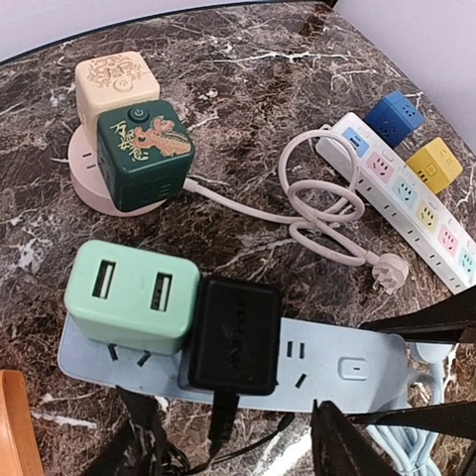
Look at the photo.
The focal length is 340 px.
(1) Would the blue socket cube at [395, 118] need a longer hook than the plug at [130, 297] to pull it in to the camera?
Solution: yes
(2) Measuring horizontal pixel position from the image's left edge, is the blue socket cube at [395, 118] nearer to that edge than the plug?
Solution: no
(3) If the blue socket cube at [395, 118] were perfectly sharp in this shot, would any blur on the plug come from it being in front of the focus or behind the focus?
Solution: in front of the focus
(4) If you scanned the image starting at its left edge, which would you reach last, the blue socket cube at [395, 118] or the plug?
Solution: the blue socket cube
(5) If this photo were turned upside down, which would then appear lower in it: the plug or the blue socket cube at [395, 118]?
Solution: the blue socket cube
